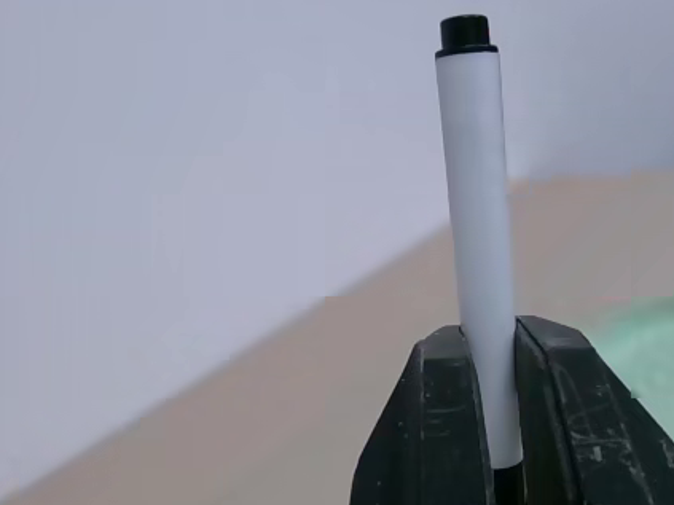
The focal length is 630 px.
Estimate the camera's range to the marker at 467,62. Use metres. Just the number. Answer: 0.084
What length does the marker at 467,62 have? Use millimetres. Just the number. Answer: 65
